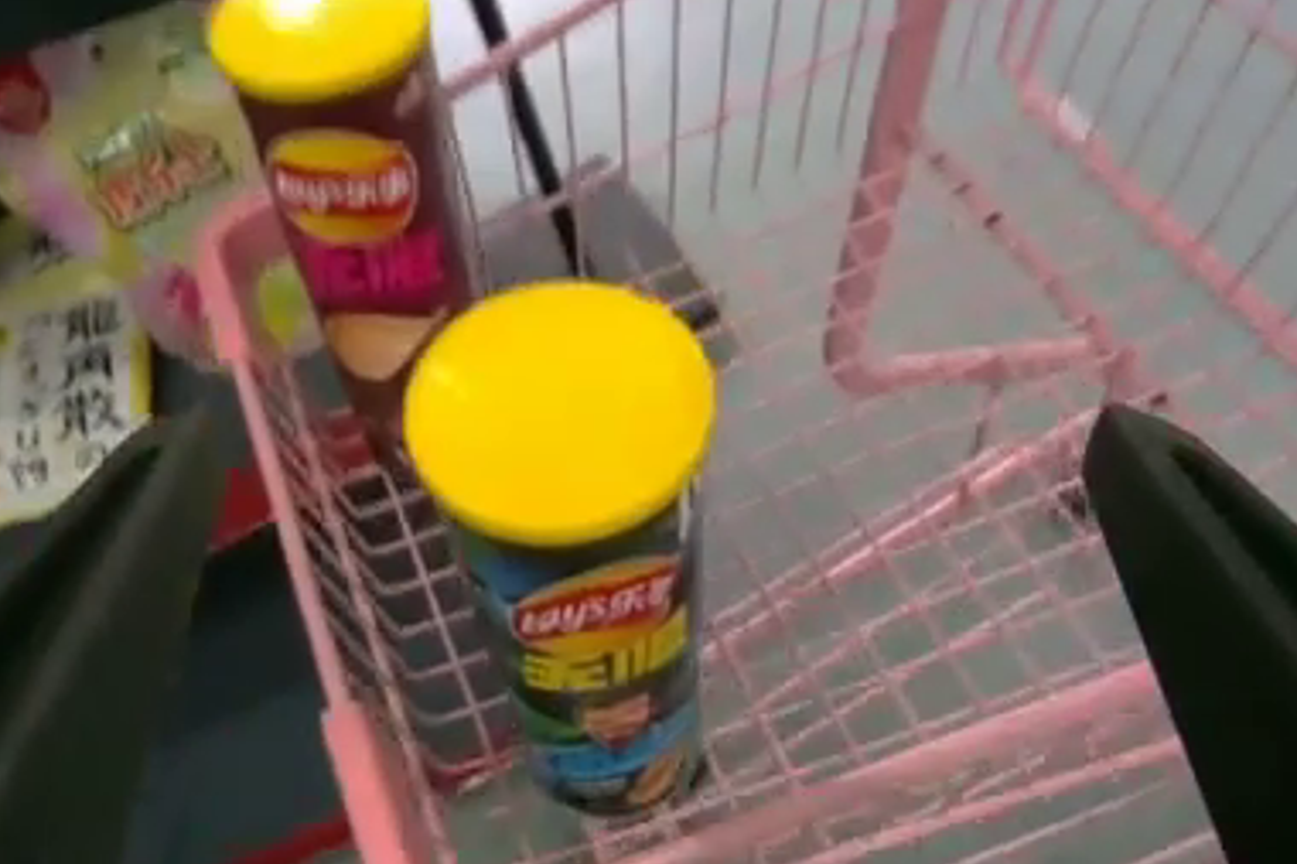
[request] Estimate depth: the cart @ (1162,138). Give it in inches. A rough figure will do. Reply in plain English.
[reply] From the viewpoint of this photo, the cart @ (1162,138) is 48 inches away.
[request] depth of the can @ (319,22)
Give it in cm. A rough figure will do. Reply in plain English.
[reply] Looking through the camera, the can @ (319,22) is about 34 centimeters away.
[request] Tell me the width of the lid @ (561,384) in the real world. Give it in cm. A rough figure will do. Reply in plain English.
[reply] The lid @ (561,384) measures 7 centimeters across.
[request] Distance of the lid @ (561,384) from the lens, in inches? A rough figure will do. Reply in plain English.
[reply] Measured from the camera, the lid @ (561,384) is 9 inches away.
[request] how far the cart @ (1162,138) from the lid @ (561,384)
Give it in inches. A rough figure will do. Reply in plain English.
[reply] The direct distance between the cart @ (1162,138) and the lid @ (561,384) works out to 49 inches.
